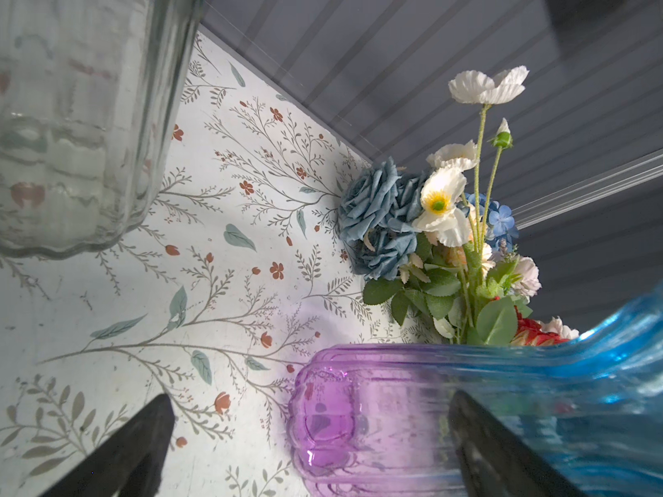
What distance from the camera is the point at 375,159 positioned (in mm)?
547

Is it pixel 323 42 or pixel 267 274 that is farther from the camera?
pixel 323 42

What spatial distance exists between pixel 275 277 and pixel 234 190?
3.34 inches

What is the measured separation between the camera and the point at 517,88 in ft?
0.820

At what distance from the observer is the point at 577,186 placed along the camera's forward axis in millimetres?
658

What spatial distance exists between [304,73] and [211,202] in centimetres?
26.2

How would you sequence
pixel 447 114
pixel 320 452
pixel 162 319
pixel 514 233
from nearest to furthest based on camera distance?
1. pixel 162 319
2. pixel 320 452
3. pixel 447 114
4. pixel 514 233

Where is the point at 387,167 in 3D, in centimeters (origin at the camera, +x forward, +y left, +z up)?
(29.5, -5.7, 7.9)

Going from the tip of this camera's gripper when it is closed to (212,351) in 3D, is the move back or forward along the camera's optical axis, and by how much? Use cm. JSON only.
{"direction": "forward", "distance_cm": 9.5}

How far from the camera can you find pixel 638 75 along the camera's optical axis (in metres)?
0.447

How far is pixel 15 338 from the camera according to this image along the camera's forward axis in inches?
4.82

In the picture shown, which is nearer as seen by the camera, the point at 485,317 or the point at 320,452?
the point at 320,452

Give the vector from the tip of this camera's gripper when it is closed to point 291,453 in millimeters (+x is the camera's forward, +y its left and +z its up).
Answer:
(113, 23, -93)

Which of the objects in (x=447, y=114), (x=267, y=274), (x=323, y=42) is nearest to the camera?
(x=267, y=274)

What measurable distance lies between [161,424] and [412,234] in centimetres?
26.8

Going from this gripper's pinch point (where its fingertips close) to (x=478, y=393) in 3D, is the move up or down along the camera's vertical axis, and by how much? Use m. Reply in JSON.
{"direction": "down", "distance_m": 0.020}

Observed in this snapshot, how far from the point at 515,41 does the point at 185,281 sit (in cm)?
48.3

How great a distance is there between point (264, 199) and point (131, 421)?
221 mm

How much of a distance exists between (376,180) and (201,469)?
0.260 metres

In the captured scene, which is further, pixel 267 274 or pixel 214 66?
pixel 214 66

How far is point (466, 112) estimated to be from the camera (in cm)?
47.6

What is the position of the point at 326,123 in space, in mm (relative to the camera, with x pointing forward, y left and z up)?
(467, 11, 196)

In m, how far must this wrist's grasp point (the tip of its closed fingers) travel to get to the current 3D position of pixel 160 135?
0.119

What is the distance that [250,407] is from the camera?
195 mm

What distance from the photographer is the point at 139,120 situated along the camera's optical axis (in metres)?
0.098

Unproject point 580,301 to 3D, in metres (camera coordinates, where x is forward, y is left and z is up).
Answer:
(0.623, -0.516, -0.103)

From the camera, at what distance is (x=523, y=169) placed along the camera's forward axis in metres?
0.607
